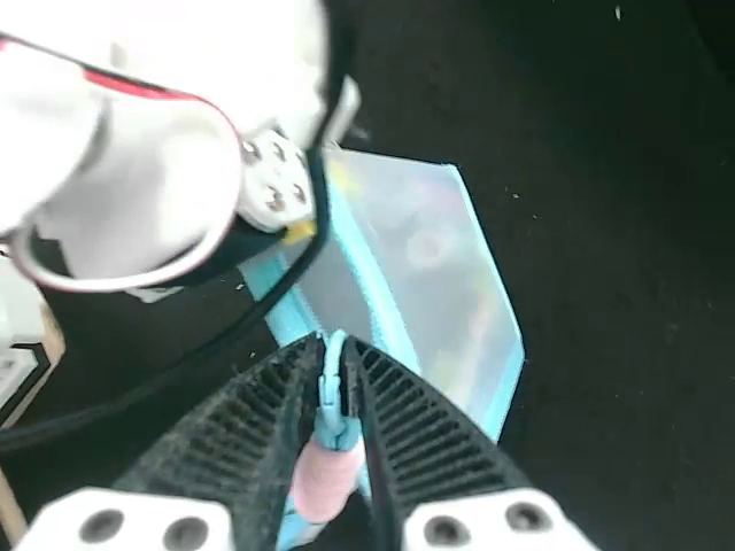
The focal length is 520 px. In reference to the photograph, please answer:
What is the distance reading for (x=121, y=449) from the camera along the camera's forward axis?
0.922ft

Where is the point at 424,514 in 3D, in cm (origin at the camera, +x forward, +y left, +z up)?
(7.7, -0.9, -3.6)

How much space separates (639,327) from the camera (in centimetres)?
36.0

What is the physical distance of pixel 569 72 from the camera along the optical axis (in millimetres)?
378

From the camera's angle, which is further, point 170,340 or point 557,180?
point 557,180

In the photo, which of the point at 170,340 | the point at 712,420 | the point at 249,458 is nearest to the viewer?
the point at 249,458

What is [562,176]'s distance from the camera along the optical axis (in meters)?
0.364

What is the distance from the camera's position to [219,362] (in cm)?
29.8

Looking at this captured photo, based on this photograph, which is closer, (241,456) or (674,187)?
(241,456)

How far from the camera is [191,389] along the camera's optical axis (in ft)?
0.960

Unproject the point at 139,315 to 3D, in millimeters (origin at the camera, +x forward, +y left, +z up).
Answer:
(292, 124, -26)

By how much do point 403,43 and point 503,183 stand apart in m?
0.116

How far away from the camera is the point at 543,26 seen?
1.243 ft

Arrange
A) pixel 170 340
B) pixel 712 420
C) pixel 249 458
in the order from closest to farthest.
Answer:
pixel 249 458 < pixel 170 340 < pixel 712 420

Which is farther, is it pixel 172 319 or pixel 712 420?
pixel 712 420

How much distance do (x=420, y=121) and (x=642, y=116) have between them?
0.568 ft

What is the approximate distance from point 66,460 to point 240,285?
0.420 ft

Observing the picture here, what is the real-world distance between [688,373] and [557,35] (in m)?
0.258

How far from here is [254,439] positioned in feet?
0.311

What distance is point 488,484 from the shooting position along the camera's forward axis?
0.086 meters

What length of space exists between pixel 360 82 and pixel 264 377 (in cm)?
26.9

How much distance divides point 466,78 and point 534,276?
143mm

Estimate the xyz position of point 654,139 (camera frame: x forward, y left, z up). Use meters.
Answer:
(0.385, -0.215, 0.095)
